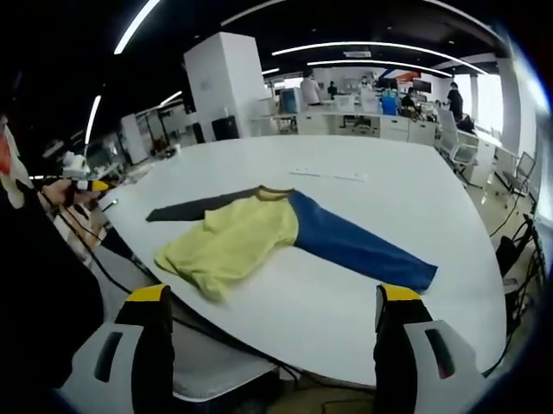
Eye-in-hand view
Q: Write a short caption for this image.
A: Colour-block shirt on a white office table
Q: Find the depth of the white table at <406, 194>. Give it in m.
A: 0.454 meters.
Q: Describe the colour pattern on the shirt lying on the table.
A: It is colour-blocked, with a plain yellow-green body, one blue sleeve and one dark grey or black sleeve.
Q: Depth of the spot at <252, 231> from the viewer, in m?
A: 0.450 meters.
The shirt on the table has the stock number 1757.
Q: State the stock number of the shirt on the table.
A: 1757
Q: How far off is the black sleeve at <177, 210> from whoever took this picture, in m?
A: 0.627 meters.
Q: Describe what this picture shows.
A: A long-sleeved shirt with a yellow-green body, one blue sleeve and one dark sleeve lies on a white table in an office, with two gripper jaws in the foreground.
